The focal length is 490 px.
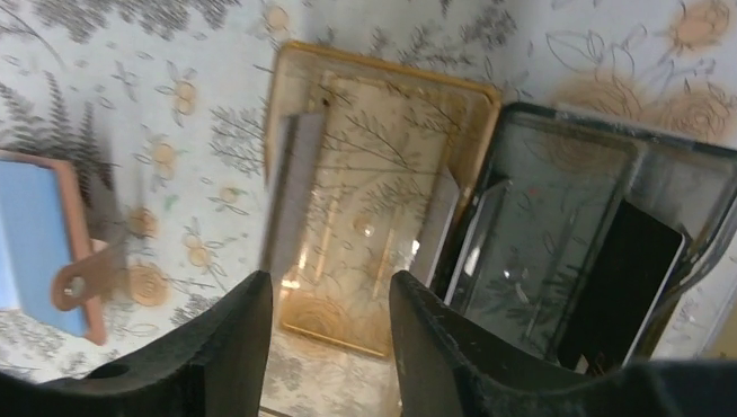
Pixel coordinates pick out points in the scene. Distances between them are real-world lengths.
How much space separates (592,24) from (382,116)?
9.8 cm

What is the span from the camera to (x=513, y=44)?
0.223 m

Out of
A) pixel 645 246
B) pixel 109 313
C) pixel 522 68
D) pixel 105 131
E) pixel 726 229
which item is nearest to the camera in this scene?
pixel 726 229

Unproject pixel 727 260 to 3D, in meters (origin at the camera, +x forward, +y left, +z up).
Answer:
(0.235, -0.165, -0.024)

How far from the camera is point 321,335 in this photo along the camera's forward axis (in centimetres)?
27.3

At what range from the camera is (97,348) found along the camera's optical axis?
29.8 centimetres

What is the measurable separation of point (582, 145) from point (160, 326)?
0.828 feet

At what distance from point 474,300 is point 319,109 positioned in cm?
12.6

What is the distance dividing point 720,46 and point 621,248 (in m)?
0.092

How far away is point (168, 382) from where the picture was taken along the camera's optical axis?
0.203ft

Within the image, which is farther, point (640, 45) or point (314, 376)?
point (314, 376)

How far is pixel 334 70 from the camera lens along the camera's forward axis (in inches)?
9.20

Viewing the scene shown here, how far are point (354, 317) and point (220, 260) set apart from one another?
82mm

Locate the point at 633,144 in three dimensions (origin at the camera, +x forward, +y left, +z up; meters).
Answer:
(0.227, -0.118, 0.028)

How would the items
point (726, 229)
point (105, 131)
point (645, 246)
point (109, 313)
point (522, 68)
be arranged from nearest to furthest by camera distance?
point (726, 229) → point (645, 246) → point (522, 68) → point (105, 131) → point (109, 313)

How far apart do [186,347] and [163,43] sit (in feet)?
0.676

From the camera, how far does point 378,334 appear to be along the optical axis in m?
0.268

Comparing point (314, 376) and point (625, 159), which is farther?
point (314, 376)

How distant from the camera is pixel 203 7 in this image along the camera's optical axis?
0.236 meters

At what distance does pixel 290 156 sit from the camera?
0.662 ft

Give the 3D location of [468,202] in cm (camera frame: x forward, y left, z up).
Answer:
(18.0, -3.6, 0.2)

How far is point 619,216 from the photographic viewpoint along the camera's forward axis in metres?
0.232
